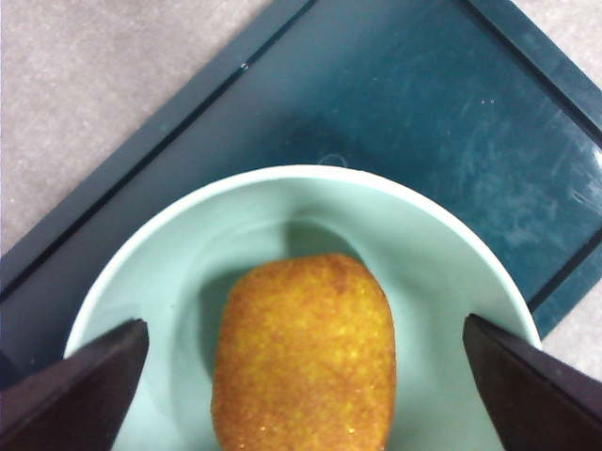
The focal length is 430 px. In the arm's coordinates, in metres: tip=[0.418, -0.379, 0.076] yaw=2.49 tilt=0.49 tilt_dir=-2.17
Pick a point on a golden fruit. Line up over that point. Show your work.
Golden fruit: pixel (306, 352)
Going straight down, the gripper lands at: (311, 328)
Offset right in the image ~ -0.002 m
Offset up in the image ~ -0.006 m
Image right, in the arm's axes = (cos(yaw), sin(yaw)) = (cos(2.49), sin(2.49)) = (-0.795, 0.606)
Image up, in the arm's axes = (-sin(yaw), cos(yaw)) = (-0.606, -0.795)
Move = offset right * image right + offset up * image up = -0.002 * (-0.795, 0.606) + (-0.006) * (-0.606, -0.795) = (0.005, 0.004) m
Goal = tip + move = (0.418, -0.379) + (0.005, 0.004) = (0.423, -0.375) m
Length of the move = sqrt(0.005**2 + 0.004**2) = 0.006 m
Lined up already (within 0.02 m)? 0.006 < 0.02, so yes
